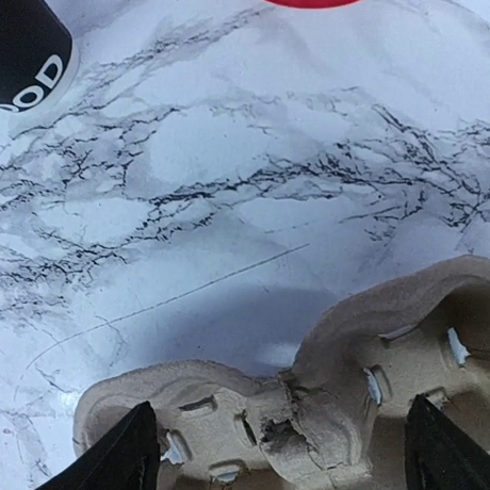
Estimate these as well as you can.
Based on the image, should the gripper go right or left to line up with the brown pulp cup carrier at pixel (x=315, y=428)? right
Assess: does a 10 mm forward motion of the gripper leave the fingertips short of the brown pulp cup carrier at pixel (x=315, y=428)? yes
